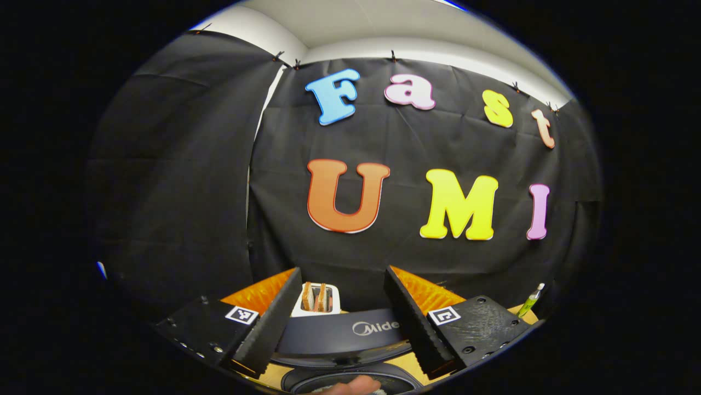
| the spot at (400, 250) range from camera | 56.5 centimetres |
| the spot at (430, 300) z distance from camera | 8.4 centimetres |
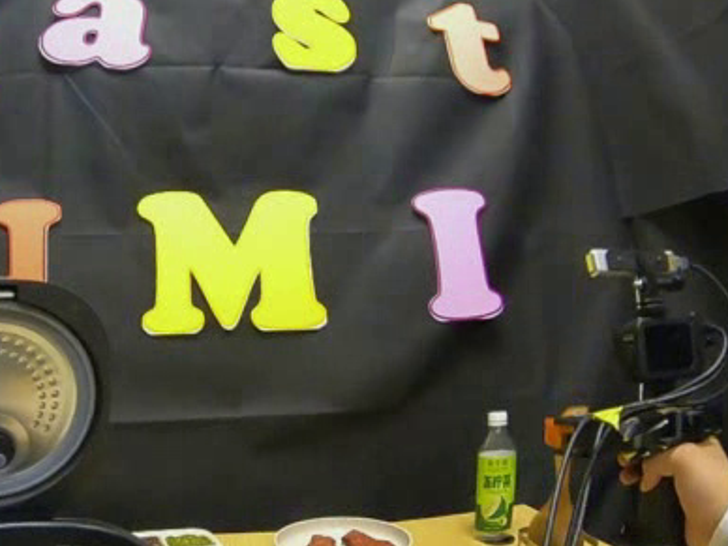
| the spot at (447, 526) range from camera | 87.8 centimetres |
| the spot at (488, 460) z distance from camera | 82.8 centimetres |
